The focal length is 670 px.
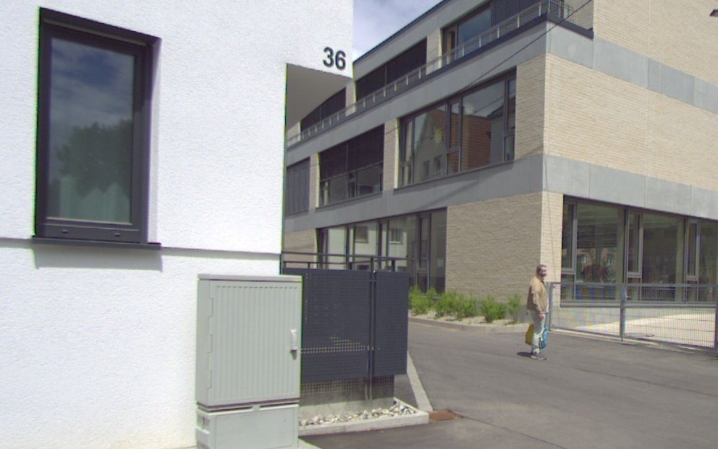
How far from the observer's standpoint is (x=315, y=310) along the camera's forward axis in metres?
6.25

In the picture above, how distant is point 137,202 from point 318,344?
1.92 m

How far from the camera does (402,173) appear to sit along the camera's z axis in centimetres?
2567

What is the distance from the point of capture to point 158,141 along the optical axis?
5619 millimetres

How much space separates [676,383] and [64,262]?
785cm

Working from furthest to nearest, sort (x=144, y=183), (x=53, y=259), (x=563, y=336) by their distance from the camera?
(x=563, y=336), (x=144, y=183), (x=53, y=259)

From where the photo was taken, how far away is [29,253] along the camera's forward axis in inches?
202

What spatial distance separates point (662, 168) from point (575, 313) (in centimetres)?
595

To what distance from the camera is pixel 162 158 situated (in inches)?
222

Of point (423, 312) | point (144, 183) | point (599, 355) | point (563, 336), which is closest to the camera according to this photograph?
point (144, 183)

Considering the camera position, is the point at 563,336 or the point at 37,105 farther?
the point at 563,336

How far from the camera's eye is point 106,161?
5.68 meters

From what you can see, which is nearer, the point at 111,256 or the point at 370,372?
the point at 111,256

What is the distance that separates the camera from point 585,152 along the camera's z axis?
60.0 ft

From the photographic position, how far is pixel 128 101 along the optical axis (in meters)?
5.82

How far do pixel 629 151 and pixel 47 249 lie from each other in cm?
1764

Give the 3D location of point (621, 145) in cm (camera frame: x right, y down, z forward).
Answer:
(772, -227, 1915)

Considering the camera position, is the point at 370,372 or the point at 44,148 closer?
the point at 44,148

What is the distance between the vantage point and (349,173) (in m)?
30.4

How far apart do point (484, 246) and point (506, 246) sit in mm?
1073

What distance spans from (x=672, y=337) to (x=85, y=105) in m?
13.0

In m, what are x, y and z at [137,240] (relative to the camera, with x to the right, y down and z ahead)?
(-1.73, 0.13, 5.69)

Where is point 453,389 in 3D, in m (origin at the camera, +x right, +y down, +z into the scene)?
(1.23, 2.06, 8.59)
